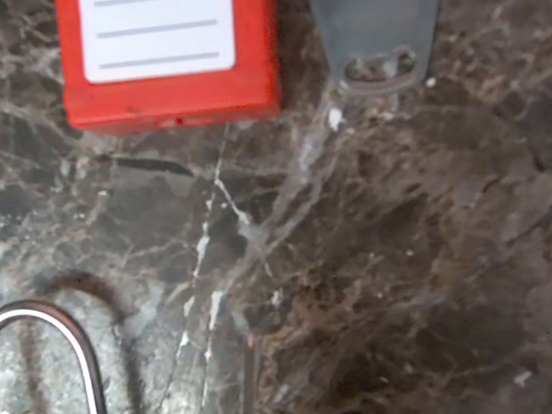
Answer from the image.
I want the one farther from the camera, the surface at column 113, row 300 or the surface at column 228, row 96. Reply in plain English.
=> The surface at column 113, row 300 is farther.
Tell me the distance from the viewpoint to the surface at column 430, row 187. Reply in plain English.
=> Roughly 4.2 inches from the viewpoint.
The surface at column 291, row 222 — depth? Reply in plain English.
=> Looks like 4.4 inches.
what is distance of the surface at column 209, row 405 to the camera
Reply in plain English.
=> I'd say 4.5 inches.
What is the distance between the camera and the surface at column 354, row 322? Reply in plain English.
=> Looks like 4.4 inches.
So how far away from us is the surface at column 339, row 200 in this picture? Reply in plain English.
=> Approximately 4.3 inches.
